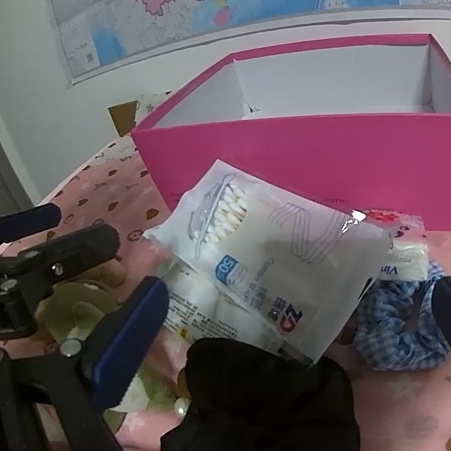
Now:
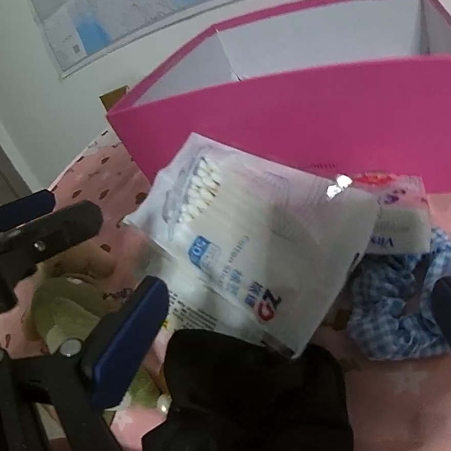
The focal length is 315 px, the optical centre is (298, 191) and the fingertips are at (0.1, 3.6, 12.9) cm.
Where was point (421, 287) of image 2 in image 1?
[418, 310]
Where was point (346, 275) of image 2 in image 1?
[359, 296]
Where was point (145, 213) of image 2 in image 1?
[169, 231]
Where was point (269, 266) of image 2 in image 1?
[292, 285]
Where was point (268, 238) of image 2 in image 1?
[291, 261]
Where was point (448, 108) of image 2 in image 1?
[449, 159]
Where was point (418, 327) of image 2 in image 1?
[416, 342]
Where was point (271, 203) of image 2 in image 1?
[294, 231]
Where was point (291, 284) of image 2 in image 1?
[311, 301]
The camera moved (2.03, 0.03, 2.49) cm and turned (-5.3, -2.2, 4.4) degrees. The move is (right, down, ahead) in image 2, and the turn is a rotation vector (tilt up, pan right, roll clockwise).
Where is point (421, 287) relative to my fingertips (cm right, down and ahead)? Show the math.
Match in image 1: (418, 310)
Lens distortion: too large to triangulate
Depth ≈ 15.5 cm
Right of the camera ≈ 6.6 cm
Down from the camera ≈ 5.2 cm
Offset = (right, down, depth) - fingertips = (6.6, 5.2, 15.5) - (0.1, 3.6, 12.9) = (6.5, 1.6, 2.6) cm
Would the fingertips close on that exact spot? no
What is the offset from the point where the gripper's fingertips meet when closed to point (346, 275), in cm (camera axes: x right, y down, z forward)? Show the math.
Match in image 1: (359, 296)
Lens distortion: too large to triangulate
Depth ≈ 13.1 cm
Right of the camera = (x - centre x) * depth / focal length = (346 - 298) * 13.1 / 315 = 2.0 cm
Down from the camera = (y - centre y) * depth / focal length = (275 - 191) * 13.1 / 315 = 3.5 cm
Offset = (right, down, depth) - fingertips = (2.0, 3.5, 13.1) - (0.1, 3.6, 12.9) = (1.9, -0.1, 0.2) cm
Would the fingertips close on that exact spot? yes
